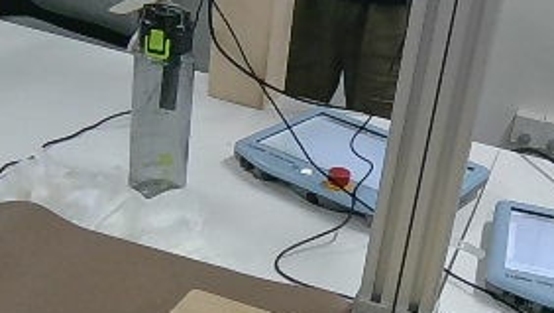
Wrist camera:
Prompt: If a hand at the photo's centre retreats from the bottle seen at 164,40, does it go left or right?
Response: right

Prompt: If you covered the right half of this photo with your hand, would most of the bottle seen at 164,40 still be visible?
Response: yes

